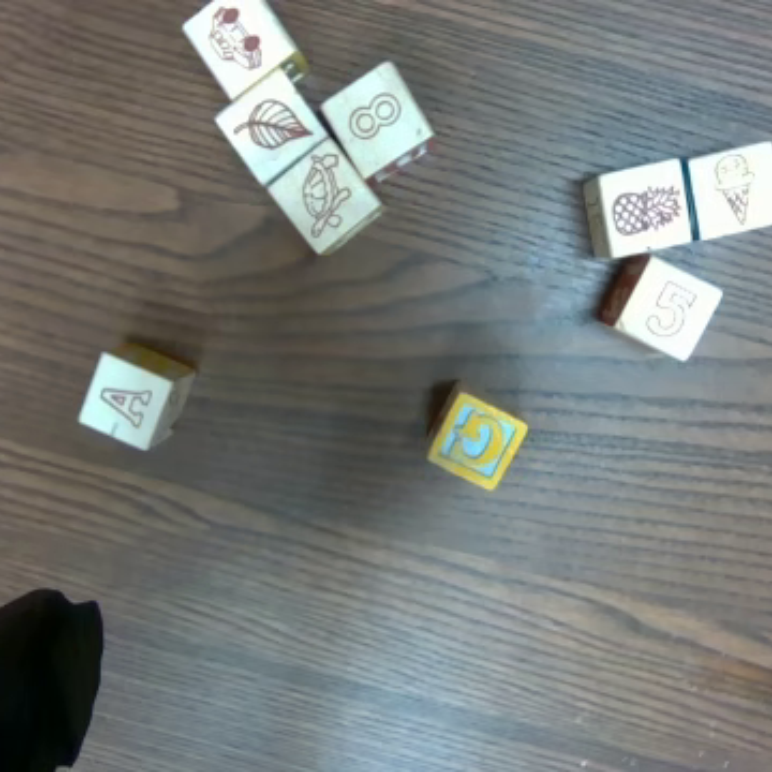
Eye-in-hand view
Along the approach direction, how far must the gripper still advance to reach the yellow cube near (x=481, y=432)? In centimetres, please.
For the fingertips to be even with the yellow cube near (x=481, y=432), the arm must advance 16.0 centimetres.
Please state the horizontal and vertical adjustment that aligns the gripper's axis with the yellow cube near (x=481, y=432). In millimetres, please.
The sideways and vertical offset from the gripper's axis to the yellow cube near (x=481, y=432) is 24 millimetres to the right and 59 millimetres down.
